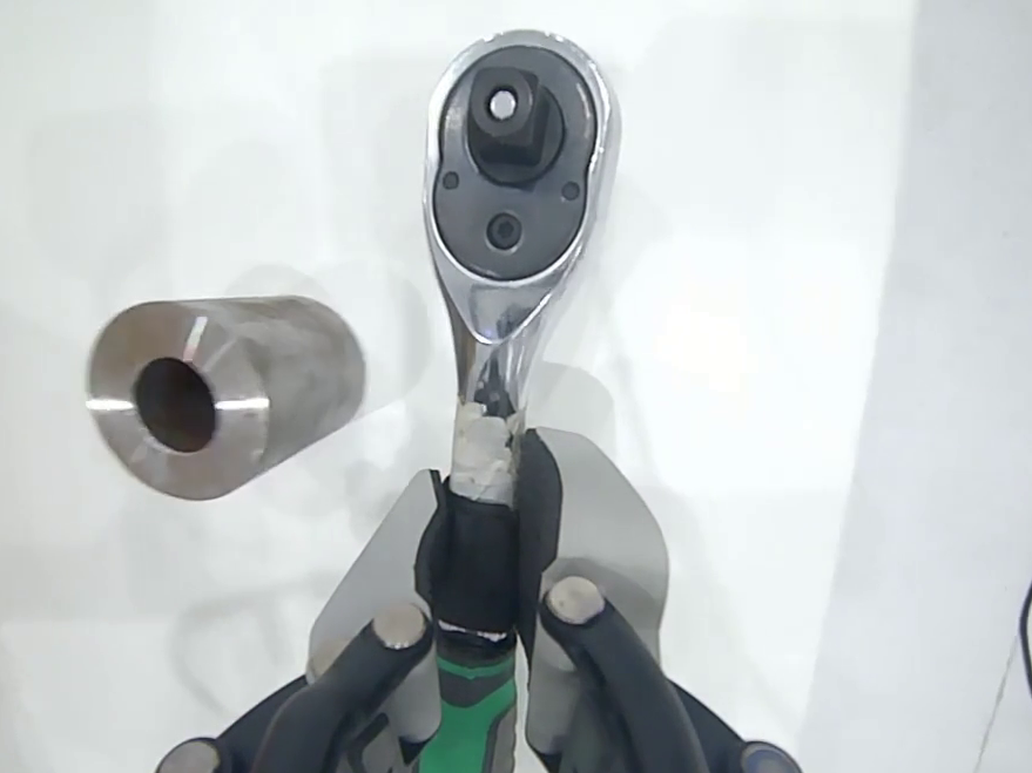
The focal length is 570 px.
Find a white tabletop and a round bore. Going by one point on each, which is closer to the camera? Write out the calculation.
White tabletop: at (121, 66), depth ≈ 13.5 cm
Round bore: at (177, 405), depth ≈ 11.1 cm
Depths: 11.1 < 13.5
Closer: round bore
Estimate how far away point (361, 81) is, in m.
0.129
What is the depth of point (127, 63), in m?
0.134
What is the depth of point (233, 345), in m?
0.100
